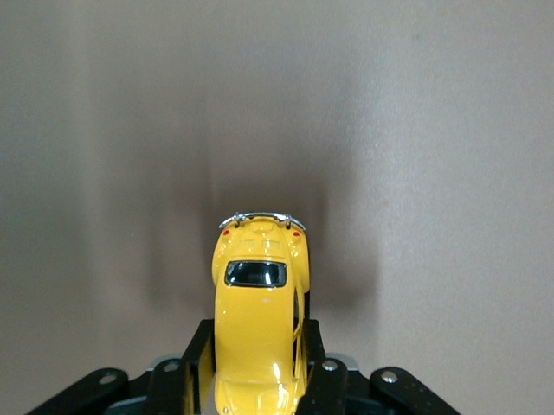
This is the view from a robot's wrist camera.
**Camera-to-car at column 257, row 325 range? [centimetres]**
13.8

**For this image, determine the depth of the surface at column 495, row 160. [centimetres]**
15.4

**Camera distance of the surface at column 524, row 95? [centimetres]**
14.8

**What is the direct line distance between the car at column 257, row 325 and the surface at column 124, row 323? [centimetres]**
8.9

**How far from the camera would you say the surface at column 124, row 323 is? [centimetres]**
18.3

